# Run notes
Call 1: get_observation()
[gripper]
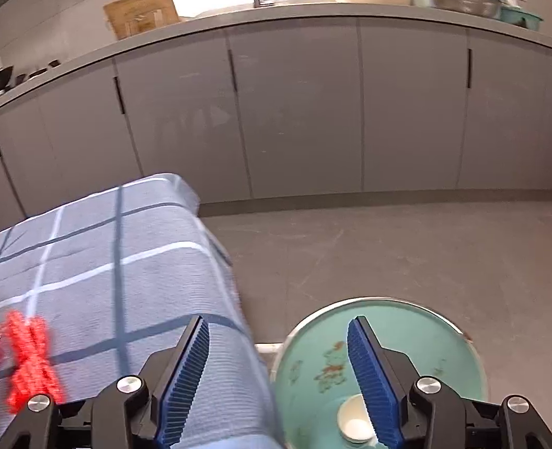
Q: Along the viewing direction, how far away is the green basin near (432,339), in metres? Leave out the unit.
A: 0.324
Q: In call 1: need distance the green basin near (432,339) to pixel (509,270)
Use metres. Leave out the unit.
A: 0.810
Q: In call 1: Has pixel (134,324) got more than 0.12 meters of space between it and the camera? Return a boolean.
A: True
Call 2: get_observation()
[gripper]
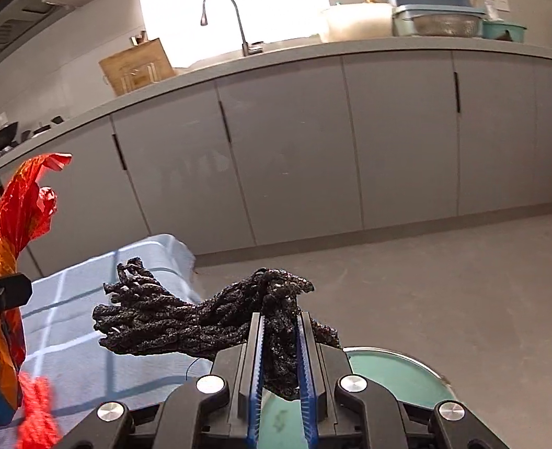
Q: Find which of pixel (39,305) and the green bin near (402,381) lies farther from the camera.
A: pixel (39,305)
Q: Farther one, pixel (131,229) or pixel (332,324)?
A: pixel (131,229)
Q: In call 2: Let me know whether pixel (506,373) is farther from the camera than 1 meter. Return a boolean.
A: False
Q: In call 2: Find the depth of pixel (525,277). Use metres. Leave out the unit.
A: 0.870
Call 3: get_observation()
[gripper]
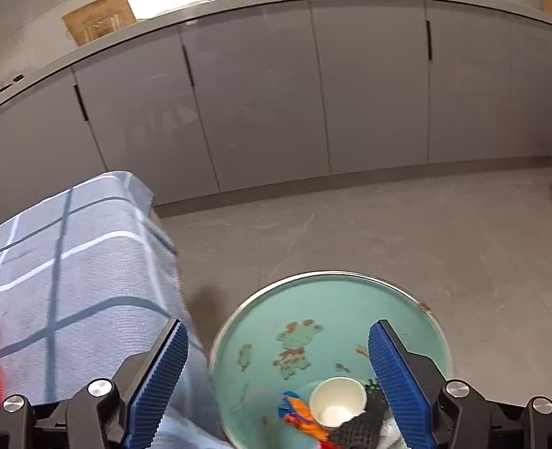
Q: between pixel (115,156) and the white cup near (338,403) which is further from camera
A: pixel (115,156)
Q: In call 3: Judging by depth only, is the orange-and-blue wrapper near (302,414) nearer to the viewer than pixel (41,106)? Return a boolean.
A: True
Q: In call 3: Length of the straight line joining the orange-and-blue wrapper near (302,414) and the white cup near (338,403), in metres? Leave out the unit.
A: 0.054
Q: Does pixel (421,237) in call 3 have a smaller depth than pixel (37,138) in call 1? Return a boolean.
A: True
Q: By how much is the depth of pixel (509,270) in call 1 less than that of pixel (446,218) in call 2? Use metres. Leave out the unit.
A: 0.305
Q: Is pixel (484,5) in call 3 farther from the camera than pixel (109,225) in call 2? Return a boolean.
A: False
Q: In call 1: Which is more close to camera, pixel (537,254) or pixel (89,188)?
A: pixel (537,254)
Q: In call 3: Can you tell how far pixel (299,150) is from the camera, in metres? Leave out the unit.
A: 1.145
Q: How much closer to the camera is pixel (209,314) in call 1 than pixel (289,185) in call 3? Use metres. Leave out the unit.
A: 1.004
